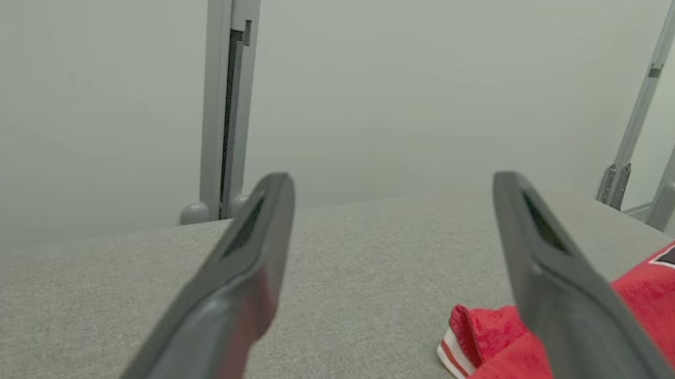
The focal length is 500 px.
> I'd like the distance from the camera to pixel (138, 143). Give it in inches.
26.3 in
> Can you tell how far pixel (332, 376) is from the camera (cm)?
29.4 cm
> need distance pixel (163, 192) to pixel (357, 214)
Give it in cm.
32.3 cm
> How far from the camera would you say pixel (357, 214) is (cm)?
51.1 cm
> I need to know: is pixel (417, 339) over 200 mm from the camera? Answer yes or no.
yes
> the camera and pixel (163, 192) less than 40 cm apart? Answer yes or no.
no
